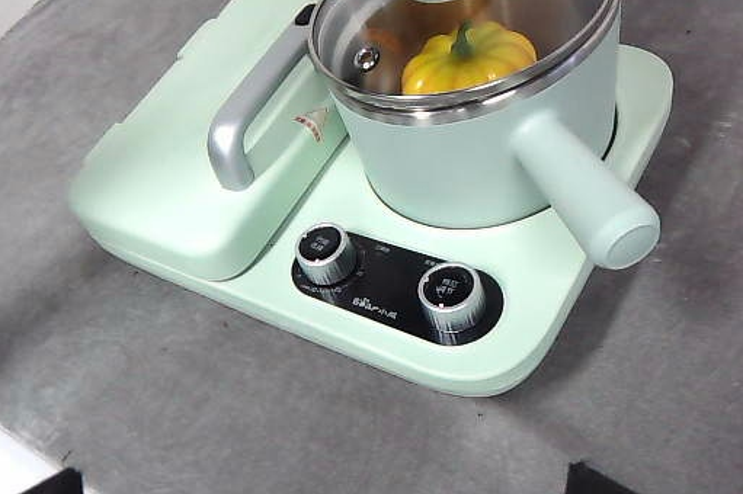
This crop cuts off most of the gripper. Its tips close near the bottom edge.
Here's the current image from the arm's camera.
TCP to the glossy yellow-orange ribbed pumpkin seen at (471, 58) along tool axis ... 304 mm
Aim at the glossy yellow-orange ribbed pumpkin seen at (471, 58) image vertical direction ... up
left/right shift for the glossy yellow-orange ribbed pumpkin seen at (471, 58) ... 84 mm to the right
